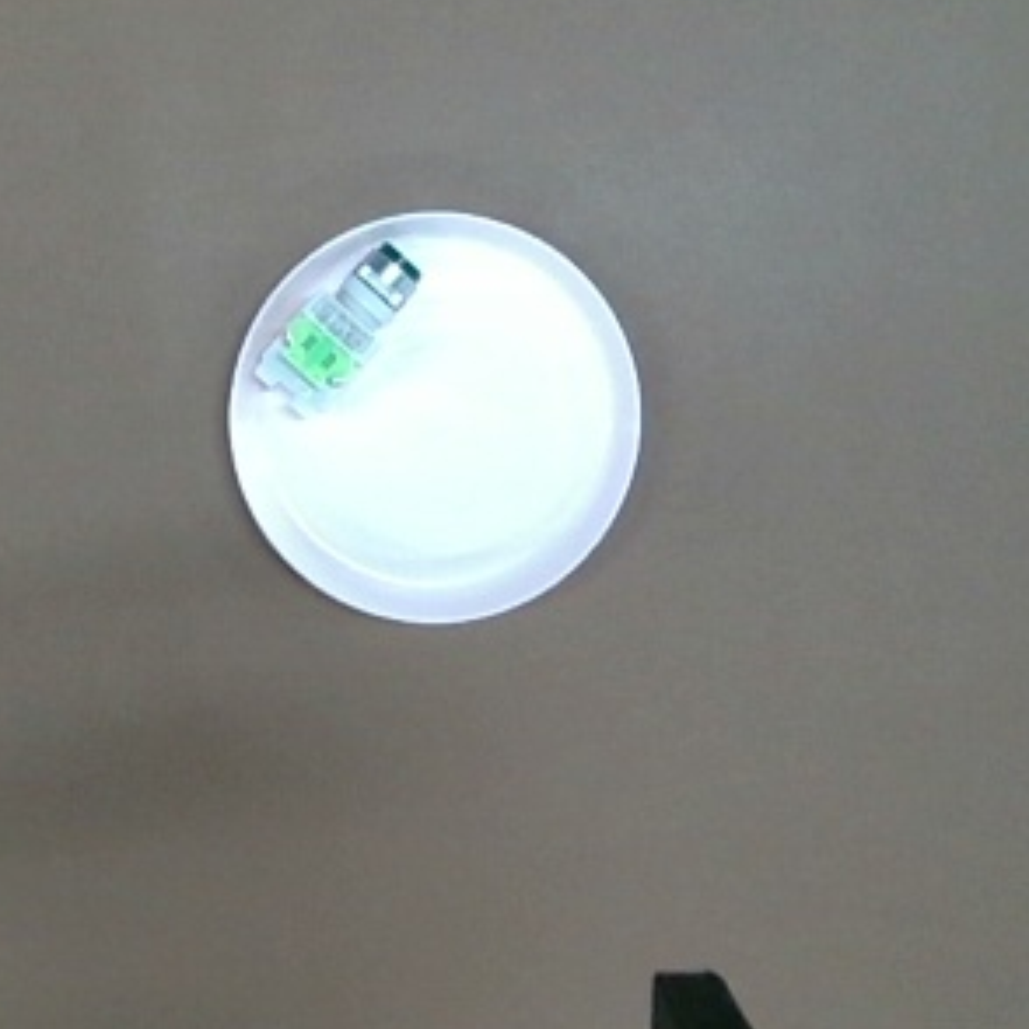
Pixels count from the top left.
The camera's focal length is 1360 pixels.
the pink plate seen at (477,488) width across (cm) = 19
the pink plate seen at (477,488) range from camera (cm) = 62
